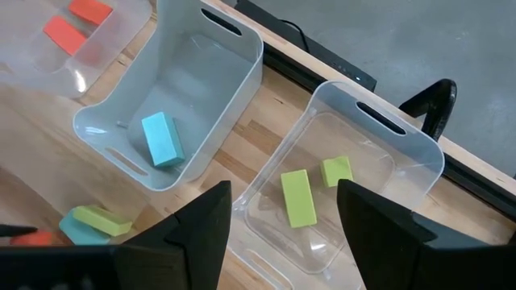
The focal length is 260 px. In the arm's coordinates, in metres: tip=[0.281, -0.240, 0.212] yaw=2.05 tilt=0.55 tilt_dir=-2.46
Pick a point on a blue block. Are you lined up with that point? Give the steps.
Blue block: pixel (162, 138)
Going straight down, the gripper lands at: (292, 192)
Offset right in the picture ≈ -0.155 m
Offset up in the picture ≈ 0.061 m
Picture right, in the arm's axes = (cos(yaw), sin(yaw)) = (cos(2.05), sin(2.05)) = (-0.461, 0.887)
Picture up, in the arm's axes = (-sin(yaw), cos(yaw)) = (-0.887, -0.461)
Move = offset right × picture right + offset up × picture up = -0.155 × (-0.461, 0.887) + 0.061 × (-0.887, -0.461) = (0.017, -0.166) m
Target = tip + move = (0.281, -0.240) + (0.017, -0.166) = (0.298, -0.406) m
Distance to move = √(0.017² + (-0.166)²) = 0.167 m
Lined up (within 0.02 m)? 0.167 ≥ 0.02, so no
